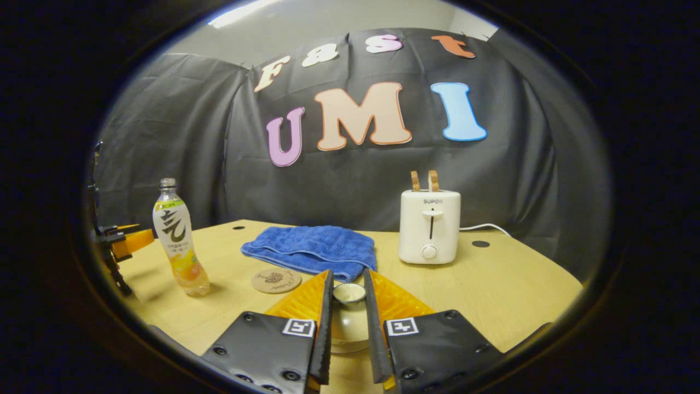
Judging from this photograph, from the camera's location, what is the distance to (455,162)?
1.884ft

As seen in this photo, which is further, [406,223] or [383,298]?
[406,223]

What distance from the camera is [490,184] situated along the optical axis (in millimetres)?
516

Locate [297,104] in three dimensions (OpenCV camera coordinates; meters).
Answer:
(-0.270, -0.571, 0.751)

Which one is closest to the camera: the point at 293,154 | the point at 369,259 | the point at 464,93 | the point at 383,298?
the point at 383,298

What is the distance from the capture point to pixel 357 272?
0.297 metres

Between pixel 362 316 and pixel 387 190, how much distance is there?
63.5cm

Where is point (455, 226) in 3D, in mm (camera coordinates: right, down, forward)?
(213, 59, 303)

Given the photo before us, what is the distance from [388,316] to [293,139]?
880 mm

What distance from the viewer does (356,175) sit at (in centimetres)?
72.1

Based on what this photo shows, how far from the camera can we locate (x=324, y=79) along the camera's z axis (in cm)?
68.2

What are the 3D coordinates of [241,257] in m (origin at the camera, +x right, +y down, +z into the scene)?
(-0.271, 0.161, 0.358)

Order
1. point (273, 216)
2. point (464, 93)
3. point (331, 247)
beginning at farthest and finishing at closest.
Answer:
point (273, 216) → point (464, 93) → point (331, 247)

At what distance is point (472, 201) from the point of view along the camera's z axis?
1.809ft

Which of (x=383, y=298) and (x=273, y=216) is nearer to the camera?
(x=383, y=298)

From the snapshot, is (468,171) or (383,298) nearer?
(383,298)

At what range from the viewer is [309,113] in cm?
73.1

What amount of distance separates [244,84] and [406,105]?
125.7 cm

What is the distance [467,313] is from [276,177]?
38.30 inches

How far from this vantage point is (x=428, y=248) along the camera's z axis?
0.310m

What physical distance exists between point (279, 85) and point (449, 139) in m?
1.024

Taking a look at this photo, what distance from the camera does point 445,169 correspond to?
59.4cm

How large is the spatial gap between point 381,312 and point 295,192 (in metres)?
0.828
